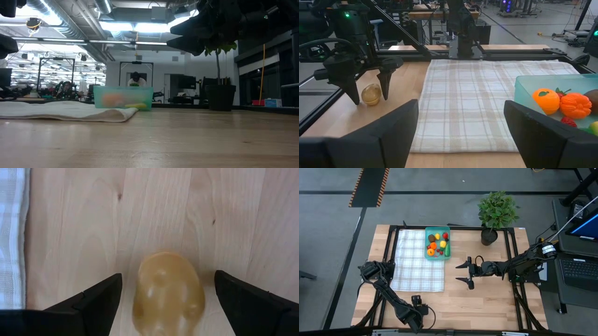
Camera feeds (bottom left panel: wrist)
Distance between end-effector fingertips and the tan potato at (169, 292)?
17 millimetres
